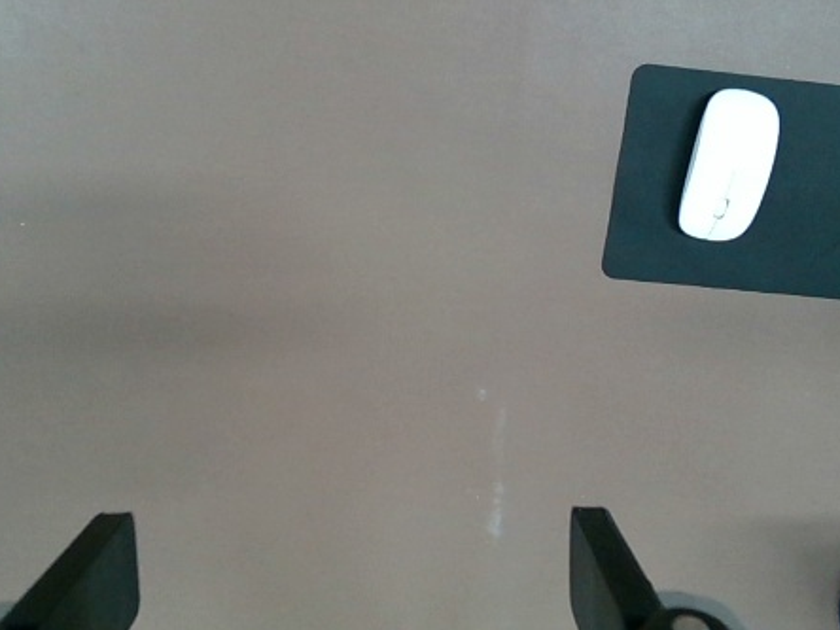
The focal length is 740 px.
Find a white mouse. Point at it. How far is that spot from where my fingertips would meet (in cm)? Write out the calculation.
Where the fingertips would meet: at (357, 523), depth ≈ 16.4 cm
White mouse: at (740, 125), depth ≈ 52.2 cm
Forward = object depth − fingertip depth = 52.2 − 16.4 = 35.8 cm
Right of the fingertips ≈ 25.2 cm
Down from the fingertips ≈ -14.9 cm
Straight-line distance = √(forward² + right² + down²) = √(35.8² + 25.2² + (-14.9)²) = 46.2 cm
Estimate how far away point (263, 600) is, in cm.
62.9
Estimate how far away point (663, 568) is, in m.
0.63
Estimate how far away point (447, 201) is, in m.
0.55
